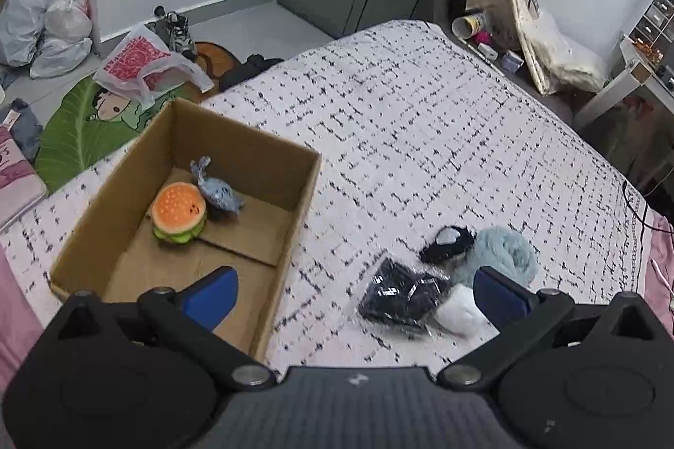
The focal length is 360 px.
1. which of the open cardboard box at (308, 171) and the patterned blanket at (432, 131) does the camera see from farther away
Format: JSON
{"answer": "patterned blanket"}
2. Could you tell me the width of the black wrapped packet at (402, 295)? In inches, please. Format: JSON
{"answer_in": 2.7}
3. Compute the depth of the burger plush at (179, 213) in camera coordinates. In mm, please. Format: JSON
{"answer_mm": 290}
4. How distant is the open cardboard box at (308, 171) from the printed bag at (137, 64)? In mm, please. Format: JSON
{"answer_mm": 938}
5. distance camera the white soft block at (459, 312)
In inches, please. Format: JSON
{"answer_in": 12.3}
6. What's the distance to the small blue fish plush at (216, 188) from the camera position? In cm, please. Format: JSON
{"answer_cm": 32.1}
